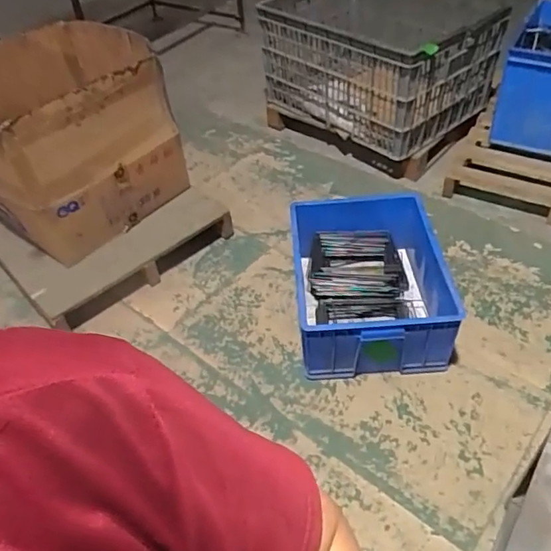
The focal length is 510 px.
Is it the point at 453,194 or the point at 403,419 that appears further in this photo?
the point at 453,194

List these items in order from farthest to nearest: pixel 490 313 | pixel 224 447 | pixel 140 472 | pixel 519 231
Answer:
pixel 519 231 → pixel 490 313 → pixel 224 447 → pixel 140 472

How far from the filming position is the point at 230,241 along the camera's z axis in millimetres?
1851

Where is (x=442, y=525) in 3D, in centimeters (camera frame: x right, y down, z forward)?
(37.2, 55.6, 113.9)

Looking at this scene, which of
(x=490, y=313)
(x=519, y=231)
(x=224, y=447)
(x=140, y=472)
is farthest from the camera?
(x=519, y=231)

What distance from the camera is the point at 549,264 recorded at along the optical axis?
172.7 centimetres

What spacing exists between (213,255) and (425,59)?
97.8 cm

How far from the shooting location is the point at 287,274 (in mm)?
1699

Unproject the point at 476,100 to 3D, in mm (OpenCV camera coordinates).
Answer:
(847, -735, 2151)

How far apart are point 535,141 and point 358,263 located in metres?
0.859

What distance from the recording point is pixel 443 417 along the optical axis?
1.331 metres

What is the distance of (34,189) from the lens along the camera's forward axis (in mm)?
1400

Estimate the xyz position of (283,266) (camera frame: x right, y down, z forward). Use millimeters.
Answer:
(27, -32, 1803)

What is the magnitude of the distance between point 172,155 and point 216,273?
44.2 cm

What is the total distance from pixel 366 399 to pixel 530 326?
1.844 ft

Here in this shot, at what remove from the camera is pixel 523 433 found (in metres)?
1.273

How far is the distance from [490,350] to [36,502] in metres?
1.465

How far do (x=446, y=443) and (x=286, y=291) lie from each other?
2.162ft

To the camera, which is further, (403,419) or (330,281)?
(330,281)

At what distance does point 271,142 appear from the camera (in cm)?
231.5

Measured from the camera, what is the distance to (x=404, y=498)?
1.191 meters

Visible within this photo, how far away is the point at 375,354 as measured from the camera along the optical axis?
1.355 metres

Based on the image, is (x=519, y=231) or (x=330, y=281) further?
(x=519, y=231)
